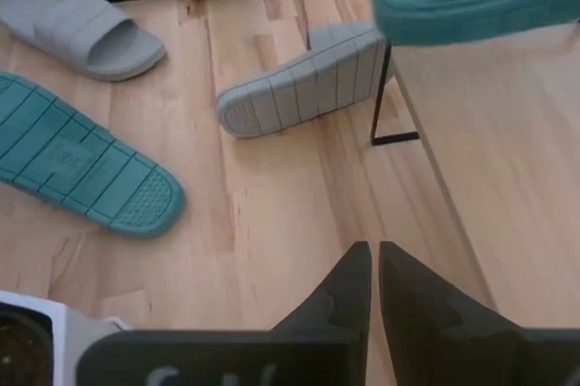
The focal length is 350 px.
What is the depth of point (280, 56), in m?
0.53
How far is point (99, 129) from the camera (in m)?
0.38
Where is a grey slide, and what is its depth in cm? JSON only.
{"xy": [304, 86], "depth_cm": 40.2}
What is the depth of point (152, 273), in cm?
36.3
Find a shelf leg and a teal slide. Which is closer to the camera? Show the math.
Shelf leg: at (395, 137), depth: about 45.6 cm
Teal slide: at (81, 157), depth: about 36.6 cm
Depths: 36.6 < 45.6
Closer: teal slide
